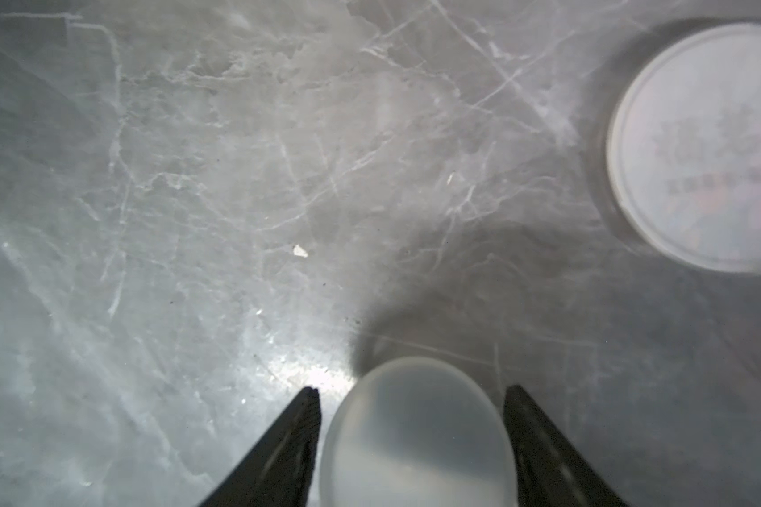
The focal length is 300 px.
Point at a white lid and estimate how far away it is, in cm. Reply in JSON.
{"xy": [716, 148], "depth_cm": 9.2}
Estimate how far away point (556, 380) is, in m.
0.10
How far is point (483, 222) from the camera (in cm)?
10.6
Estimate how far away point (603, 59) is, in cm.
10.0
